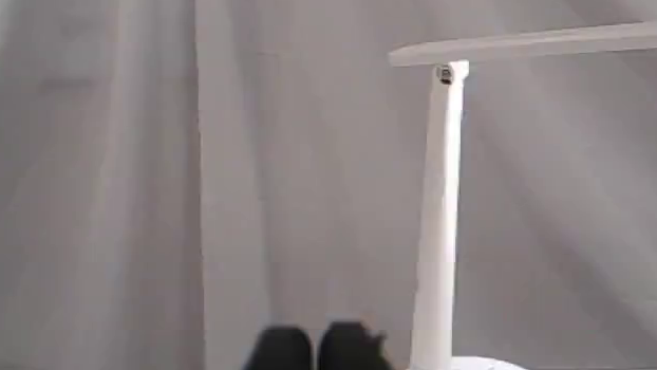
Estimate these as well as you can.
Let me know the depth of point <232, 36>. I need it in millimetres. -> 1597 millimetres.
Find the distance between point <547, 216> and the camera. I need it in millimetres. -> 1733 millimetres.
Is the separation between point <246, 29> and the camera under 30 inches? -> No.
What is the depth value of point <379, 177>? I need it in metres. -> 1.649 metres.
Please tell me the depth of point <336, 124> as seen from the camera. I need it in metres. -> 1.628 metres.
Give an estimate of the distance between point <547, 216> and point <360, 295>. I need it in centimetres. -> 36.7 centimetres.
